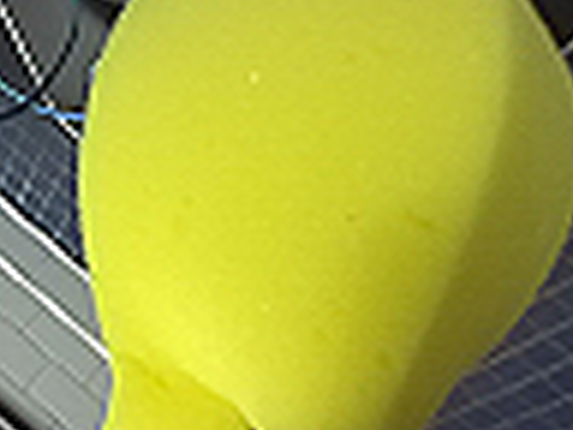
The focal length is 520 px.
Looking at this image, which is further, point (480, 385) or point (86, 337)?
point (86, 337)

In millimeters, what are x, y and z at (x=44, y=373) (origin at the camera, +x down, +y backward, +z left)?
(347, -1082, 528)

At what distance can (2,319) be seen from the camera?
1102 millimetres

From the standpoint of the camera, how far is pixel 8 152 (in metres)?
0.952

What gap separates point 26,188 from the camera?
3.223ft

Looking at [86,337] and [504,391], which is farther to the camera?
[86,337]

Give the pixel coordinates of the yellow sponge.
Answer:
(325, 194)

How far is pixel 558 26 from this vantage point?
0.314 m

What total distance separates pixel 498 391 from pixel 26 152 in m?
0.886

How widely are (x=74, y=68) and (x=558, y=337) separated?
666 mm

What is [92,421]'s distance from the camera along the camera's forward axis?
107.2 centimetres

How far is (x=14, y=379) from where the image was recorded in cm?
103.5

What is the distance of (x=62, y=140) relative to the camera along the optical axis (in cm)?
89.9

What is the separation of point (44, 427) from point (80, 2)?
93.3 centimetres

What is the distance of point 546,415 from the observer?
0.787 meters

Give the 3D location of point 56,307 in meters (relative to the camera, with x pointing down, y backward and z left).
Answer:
(0.224, -1.195, 0.552)

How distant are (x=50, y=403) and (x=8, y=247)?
40.9cm
